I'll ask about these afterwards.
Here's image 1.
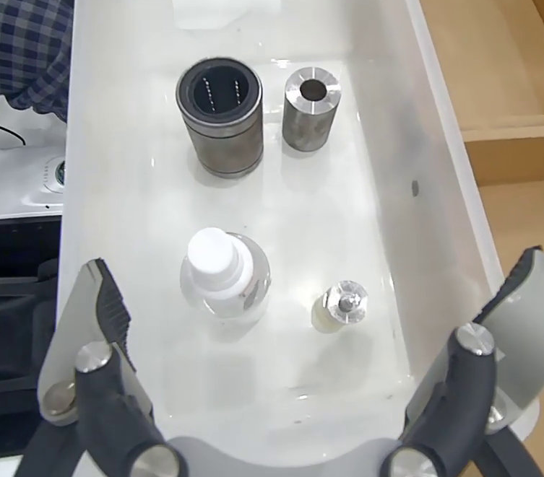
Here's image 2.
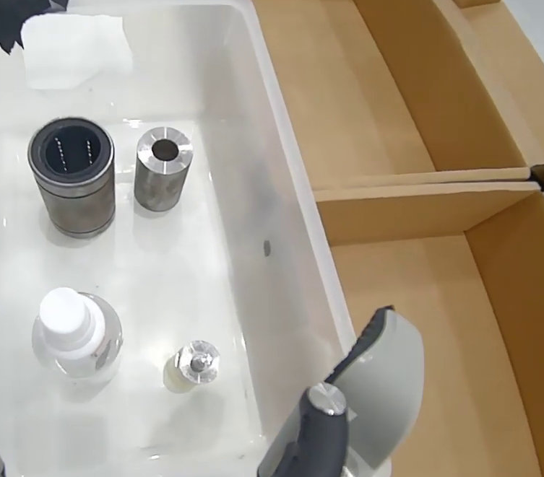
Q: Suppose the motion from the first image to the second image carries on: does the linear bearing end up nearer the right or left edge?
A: left
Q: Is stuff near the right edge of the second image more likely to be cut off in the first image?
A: yes
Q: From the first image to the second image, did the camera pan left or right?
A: right
